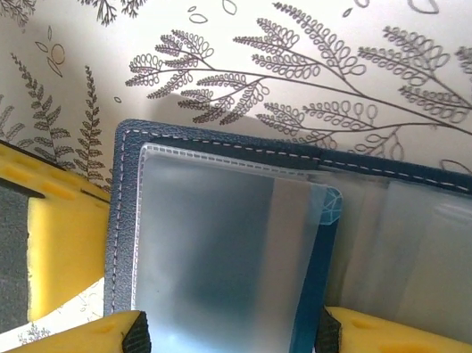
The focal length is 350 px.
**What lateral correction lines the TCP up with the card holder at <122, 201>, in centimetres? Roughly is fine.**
3 centimetres left

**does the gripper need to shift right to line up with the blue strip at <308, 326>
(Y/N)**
Y

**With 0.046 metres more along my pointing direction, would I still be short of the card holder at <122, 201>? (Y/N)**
N

